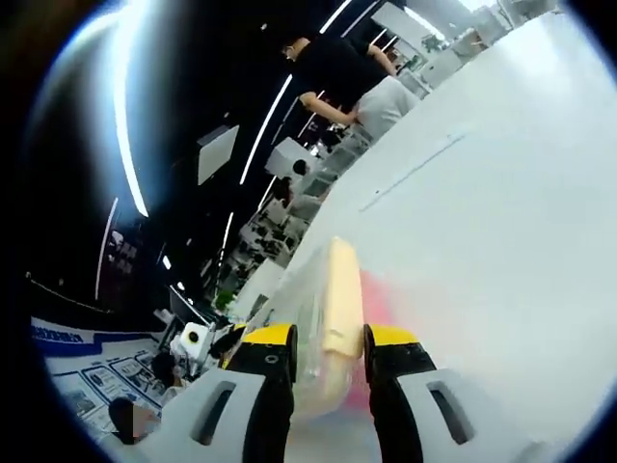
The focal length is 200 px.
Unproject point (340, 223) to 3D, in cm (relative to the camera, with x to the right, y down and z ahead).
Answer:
(3.5, -3.0, 56.7)

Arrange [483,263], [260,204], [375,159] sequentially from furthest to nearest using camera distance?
1. [260,204]
2. [375,159]
3. [483,263]

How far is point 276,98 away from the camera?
3.65 metres

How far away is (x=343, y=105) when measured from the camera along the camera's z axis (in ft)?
3.55

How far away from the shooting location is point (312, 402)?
0.284 ft

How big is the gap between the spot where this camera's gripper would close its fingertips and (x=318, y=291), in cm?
3.2

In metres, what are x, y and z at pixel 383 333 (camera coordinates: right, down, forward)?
(0.029, 0.052, 0.095)

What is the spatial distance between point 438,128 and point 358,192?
0.31 metres

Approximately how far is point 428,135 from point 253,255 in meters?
5.49

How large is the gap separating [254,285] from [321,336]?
7.267 ft

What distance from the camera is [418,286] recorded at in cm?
18.8

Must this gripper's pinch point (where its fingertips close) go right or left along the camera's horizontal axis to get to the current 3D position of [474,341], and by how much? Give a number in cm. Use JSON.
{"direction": "right", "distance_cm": 9.2}

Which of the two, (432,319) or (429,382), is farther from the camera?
(432,319)

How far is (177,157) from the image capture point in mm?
2440

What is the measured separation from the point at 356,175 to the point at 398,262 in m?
0.62

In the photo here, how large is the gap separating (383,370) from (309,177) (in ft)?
9.87

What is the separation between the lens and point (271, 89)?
10.727 ft

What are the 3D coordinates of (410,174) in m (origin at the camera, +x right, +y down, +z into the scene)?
(0.163, -0.119, 0.370)

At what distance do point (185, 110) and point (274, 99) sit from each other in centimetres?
227.3

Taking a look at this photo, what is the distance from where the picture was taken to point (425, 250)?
0.21m

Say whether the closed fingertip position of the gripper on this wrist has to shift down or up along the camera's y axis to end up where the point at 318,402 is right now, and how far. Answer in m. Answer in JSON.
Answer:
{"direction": "down", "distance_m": 0.040}

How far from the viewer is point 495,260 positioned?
0.12 m

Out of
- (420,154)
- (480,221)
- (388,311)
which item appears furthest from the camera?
(420,154)

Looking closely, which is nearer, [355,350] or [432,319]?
[355,350]

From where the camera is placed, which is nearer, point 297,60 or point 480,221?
point 480,221

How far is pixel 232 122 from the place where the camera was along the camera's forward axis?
314.1cm

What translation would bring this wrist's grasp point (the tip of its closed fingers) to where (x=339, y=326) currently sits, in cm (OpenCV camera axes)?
(-0.4, 0.1, -1.2)
